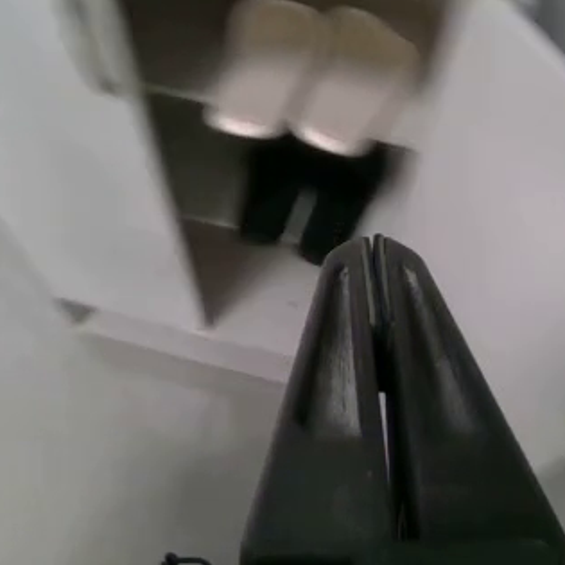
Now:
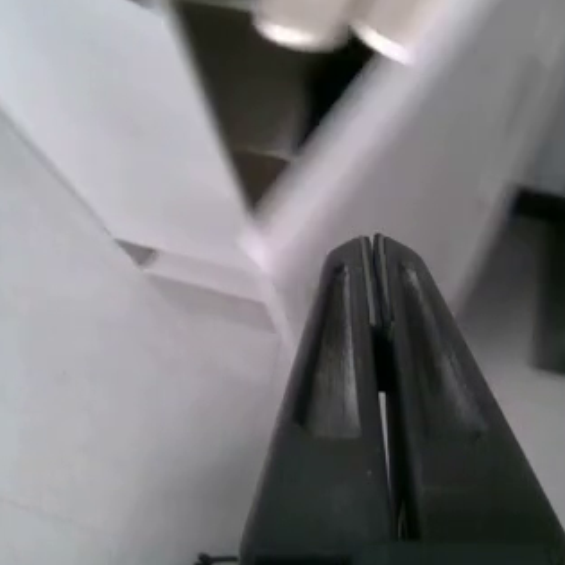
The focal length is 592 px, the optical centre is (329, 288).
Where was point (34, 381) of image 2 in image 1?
out of view
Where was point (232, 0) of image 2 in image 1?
[192, 95]
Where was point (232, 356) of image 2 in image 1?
[165, 410]
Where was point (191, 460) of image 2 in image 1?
[120, 515]
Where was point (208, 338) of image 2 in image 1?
[143, 393]
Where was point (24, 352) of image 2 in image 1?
out of view
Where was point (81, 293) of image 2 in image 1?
[14, 348]
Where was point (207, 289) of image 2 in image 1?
[143, 345]
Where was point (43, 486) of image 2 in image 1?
out of view
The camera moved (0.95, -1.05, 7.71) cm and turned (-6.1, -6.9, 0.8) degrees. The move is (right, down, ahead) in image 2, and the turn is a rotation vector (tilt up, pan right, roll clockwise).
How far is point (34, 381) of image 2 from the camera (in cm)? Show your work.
Same point in image 1: out of view, so can't triangulate
Estimated depth ≈ 108.3 cm
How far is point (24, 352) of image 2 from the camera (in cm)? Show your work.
Same point in image 1: out of view, so can't triangulate
Estimated depth ≈ 109.9 cm
